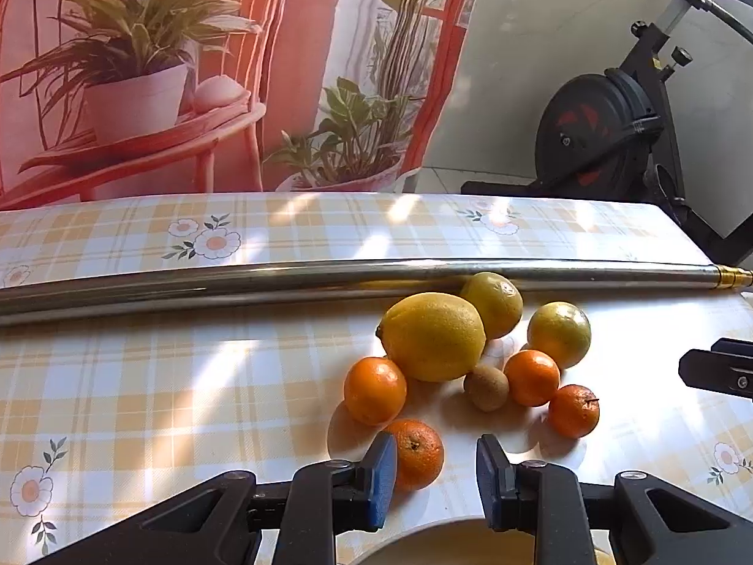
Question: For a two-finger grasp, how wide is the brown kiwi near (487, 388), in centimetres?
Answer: 2.7 cm

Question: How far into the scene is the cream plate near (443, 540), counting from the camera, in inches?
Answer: 8.1 in

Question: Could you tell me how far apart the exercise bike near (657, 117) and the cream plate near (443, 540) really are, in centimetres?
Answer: 116.5 cm

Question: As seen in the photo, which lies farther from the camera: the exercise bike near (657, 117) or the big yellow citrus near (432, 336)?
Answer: The exercise bike

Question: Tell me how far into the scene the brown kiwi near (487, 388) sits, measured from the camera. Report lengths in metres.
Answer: 0.279 m

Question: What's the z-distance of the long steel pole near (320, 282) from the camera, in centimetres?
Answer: 30.1 cm

